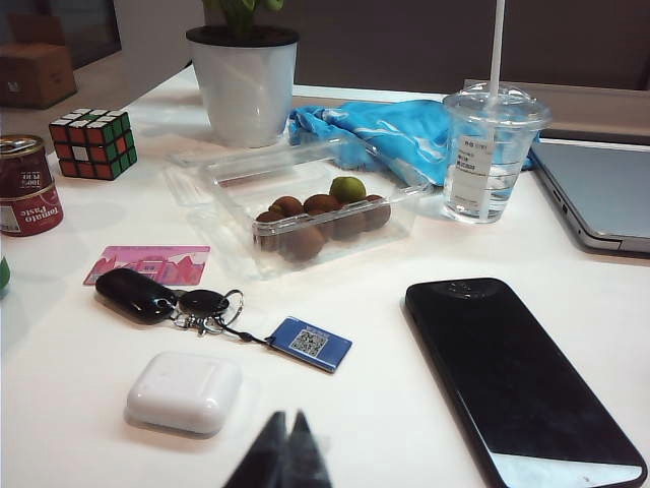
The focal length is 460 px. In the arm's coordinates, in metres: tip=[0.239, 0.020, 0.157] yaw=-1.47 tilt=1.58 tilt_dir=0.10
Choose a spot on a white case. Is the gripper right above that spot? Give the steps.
White case: pixel (184, 390)
Going straight down, the gripper lands: below the picture
Error right in the picture ~ -0.066 m
Error up in the picture ~ 0.110 m
Picture right, in the arm's axes = (cos(yaw), sin(yaw)) = (cos(-1.47), sin(-1.47)) = (0.101, -0.995)
Picture up, in the arm's axes = (-sin(yaw), cos(yaw)) = (0.995, 0.101)
Move = error right * picture right + error up * picture up = -0.066 * (0.101, -0.995) + 0.110 * (0.995, 0.101) = (0.103, 0.077) m
New position = tip + move = (0.239, 0.020) + (0.103, 0.077) = (0.342, 0.097) m
Distance to move = sqrt(0.103**2 + 0.077**2) = 0.129 m
Lined up (within 0.02 m)? 0.129 >= 0.02, so no
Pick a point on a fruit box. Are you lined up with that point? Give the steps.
Fruit box: pixel (320, 216)
Going straight down, the gripper lands: below the picture
Error right in the picture ~ -0.001 m
Error up in the picture ~ 0.241 m
Picture right, in the arm's axes = (cos(yaw), sin(yaw)) = (cos(-1.47), sin(-1.47)) = (0.101, -0.995)
Picture up, in the arm's axes = (-sin(yaw), cos(yaw)) = (0.995, 0.101)
Move = error right * picture right + error up * picture up = -0.001 * (0.101, -0.995) + 0.241 * (0.995, 0.101) = (0.240, 0.025) m
New position = tip + move = (0.239, 0.020) + (0.240, 0.025) = (0.479, 0.045) m
Distance to move = sqrt(0.240**2 + 0.025**2) = 0.241 m
Lined up (within 0.02 m)? 0.241 >= 0.02, so no
